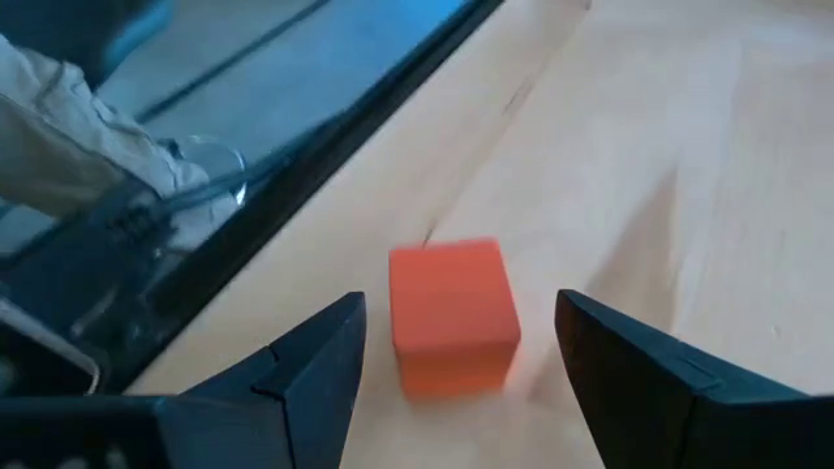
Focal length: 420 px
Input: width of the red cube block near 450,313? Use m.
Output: 0.028m
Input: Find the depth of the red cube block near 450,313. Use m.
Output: 0.096m
